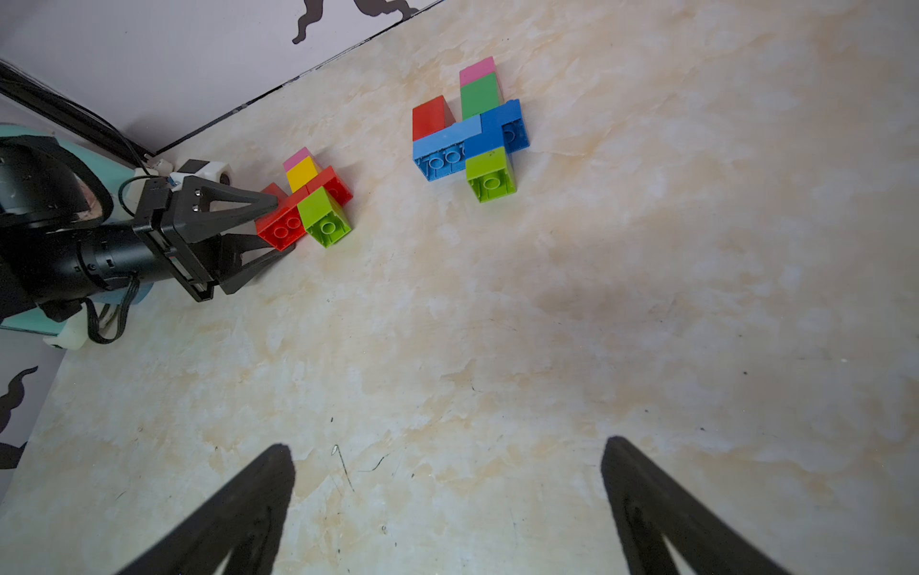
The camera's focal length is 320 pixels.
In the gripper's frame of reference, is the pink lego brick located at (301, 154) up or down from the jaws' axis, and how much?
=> 4.1 centimeters up
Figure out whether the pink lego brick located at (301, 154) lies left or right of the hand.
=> left
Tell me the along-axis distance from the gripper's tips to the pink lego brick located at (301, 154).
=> 31.2 centimeters
